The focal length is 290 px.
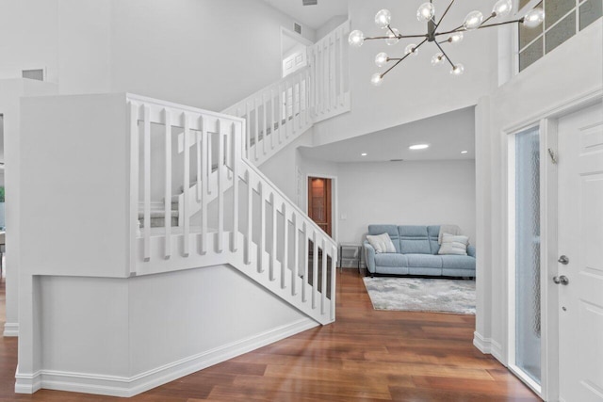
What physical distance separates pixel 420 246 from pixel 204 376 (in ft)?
16.1

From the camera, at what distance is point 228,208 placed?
4.01 metres

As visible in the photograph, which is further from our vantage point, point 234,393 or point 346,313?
point 346,313

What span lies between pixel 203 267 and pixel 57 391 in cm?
128

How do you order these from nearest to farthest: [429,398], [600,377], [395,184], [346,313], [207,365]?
[600,377], [429,398], [207,365], [346,313], [395,184]

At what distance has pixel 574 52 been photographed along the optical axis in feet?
5.74

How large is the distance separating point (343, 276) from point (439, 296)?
70.2 inches

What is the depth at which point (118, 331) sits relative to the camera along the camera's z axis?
6.80 ft

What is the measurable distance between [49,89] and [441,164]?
6553mm

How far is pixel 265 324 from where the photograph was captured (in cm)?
288

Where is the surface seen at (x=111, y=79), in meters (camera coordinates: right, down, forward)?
(-2.34, -1.50, 3.62)

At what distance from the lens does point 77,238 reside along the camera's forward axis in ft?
6.82

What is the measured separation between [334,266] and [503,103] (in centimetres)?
226

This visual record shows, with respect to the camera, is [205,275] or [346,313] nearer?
[205,275]

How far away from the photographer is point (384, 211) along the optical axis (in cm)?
657

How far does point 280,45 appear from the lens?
5.64m

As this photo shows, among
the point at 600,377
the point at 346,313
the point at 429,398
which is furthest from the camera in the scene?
the point at 346,313

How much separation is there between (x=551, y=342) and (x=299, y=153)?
4.02 metres

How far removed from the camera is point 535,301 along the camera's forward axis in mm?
2242

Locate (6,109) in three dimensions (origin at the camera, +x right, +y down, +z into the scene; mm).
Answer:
(-2947, -912, 2938)

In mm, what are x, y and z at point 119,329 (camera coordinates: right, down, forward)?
(-1281, 900, 2068)

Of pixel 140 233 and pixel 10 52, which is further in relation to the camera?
pixel 10 52

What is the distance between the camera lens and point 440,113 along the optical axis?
3006 mm
